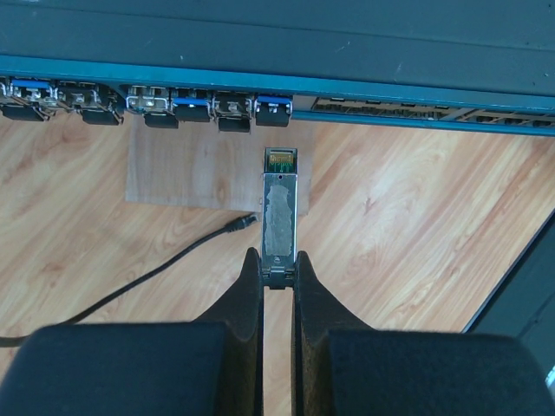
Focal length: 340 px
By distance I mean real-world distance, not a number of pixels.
Point (221, 201) to point (497, 69), how far?
=> 13.1 in
Using depth, how far is point (70, 41) from point (35, 82)?
=> 0.8 in
So how far away from us is point (70, 41) in this picture?
=> 4.1 in
Say which is nearer to the lens: point (497, 69) or point (496, 134).
=> point (497, 69)
How far into the scene is point (251, 267), counting from the camera?
=> 4.5 in
Which is at less depth: point (221, 201) or point (35, 82)?
=> point (35, 82)
Point (496, 134) is how far from point (251, 267)?
=> 18.1 in
